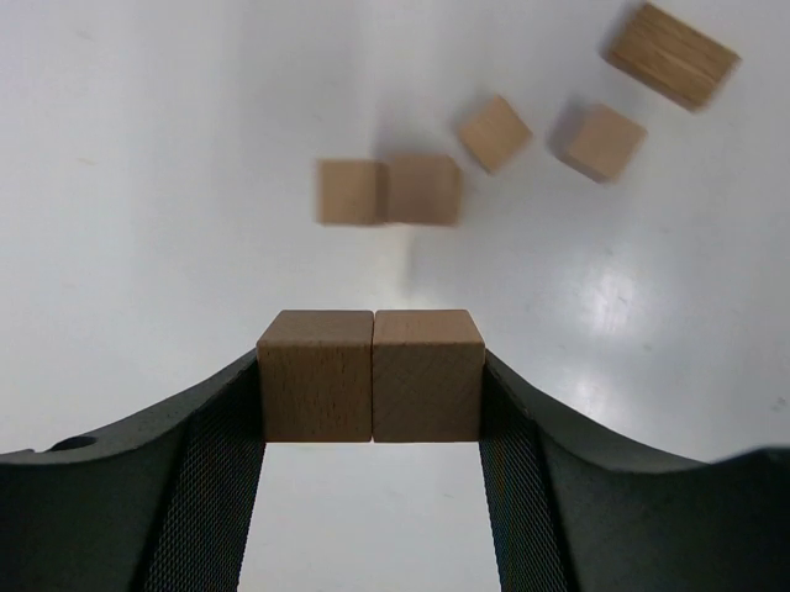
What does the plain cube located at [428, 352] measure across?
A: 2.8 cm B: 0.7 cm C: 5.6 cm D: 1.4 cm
A: 2.8 cm
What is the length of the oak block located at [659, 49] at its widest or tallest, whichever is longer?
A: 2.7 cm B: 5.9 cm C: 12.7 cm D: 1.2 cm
B: 5.9 cm
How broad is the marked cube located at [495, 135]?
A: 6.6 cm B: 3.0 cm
B: 3.0 cm
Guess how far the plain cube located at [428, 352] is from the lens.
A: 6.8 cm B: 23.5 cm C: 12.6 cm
C: 12.6 cm
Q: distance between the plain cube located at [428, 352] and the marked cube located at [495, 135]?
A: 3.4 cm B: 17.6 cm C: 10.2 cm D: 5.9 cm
B: 17.6 cm
